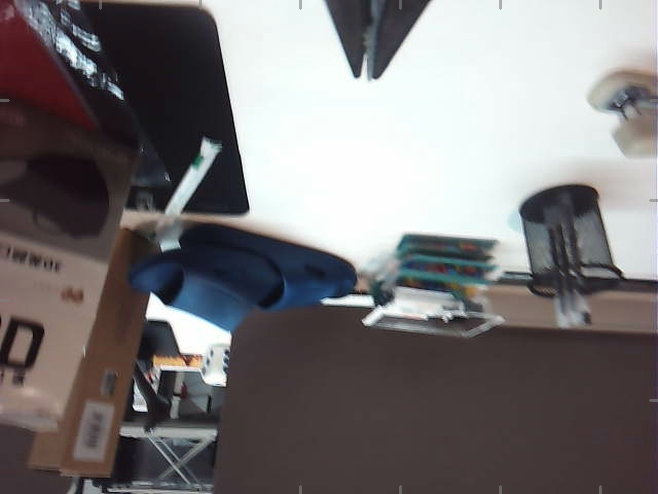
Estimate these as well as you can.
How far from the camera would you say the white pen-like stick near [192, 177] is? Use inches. around 19.7 inches
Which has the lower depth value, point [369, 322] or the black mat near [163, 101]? the black mat near [163, 101]
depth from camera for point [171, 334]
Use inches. around 41.3 inches
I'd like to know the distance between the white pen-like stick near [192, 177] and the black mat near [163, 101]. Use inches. around 4.1 inches
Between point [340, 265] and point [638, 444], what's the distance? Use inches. around 21.7 inches
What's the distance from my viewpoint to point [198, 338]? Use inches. around 44.3 inches
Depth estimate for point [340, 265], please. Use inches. around 27.2 inches
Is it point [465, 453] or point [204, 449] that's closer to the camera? point [465, 453]
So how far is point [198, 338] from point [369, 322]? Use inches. around 23.1 inches
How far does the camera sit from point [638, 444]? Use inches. around 28.9 inches
